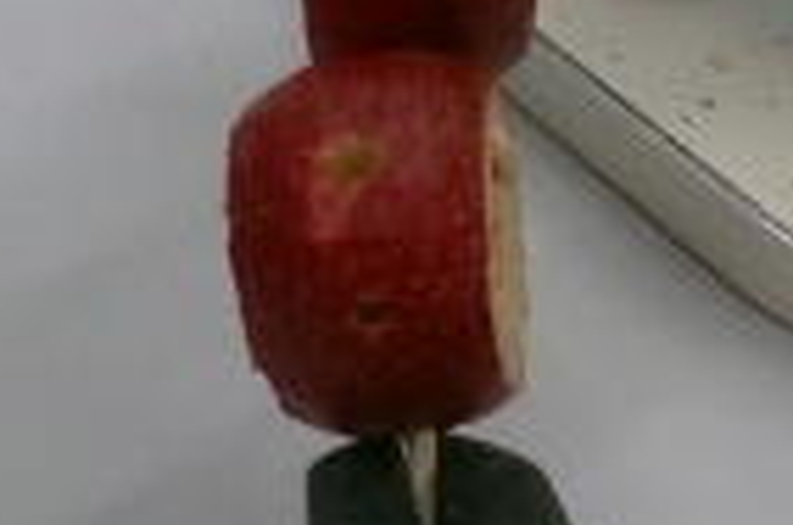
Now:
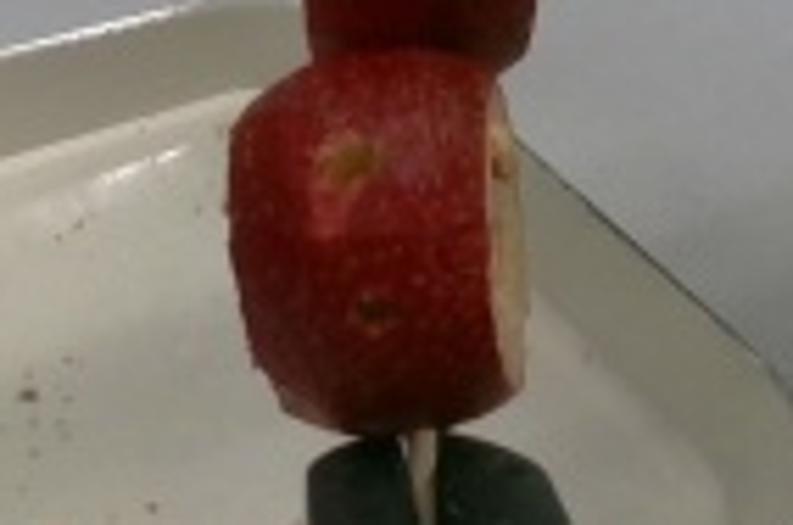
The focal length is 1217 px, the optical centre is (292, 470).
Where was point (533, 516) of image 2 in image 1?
on the gripper
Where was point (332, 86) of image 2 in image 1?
on the gripper
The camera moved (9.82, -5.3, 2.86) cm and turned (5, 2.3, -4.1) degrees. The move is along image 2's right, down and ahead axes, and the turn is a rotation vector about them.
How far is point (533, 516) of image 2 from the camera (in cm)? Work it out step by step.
Match in image 1: it moves with the camera, so can't triangulate
Depth ≈ 8.6 cm
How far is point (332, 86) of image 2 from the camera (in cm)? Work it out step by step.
Match in image 1: it moves with the camera, so can't triangulate
Depth ≈ 7.8 cm
